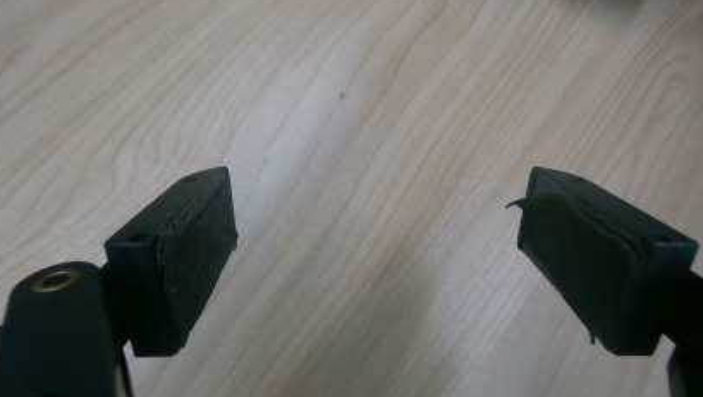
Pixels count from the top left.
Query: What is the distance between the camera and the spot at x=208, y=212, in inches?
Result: 3.5 inches.
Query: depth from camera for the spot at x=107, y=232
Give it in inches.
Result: 5.3 inches.
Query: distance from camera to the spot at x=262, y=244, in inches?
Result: 5.4 inches.
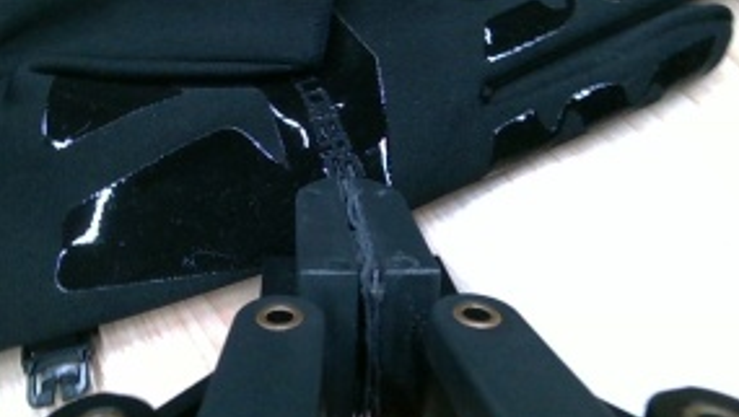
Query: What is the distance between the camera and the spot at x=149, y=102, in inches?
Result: 4.5 inches.
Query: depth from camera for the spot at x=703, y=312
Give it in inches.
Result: 4.5 inches.
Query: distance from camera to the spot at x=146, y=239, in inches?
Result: 4.1 inches.
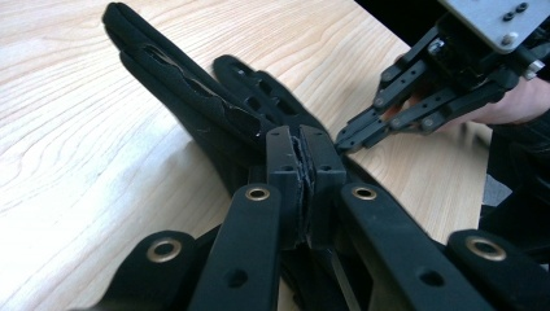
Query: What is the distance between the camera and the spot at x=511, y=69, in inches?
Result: 7.4 inches.
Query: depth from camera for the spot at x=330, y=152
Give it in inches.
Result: 3.7 inches.
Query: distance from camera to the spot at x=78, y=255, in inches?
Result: 5.5 inches.
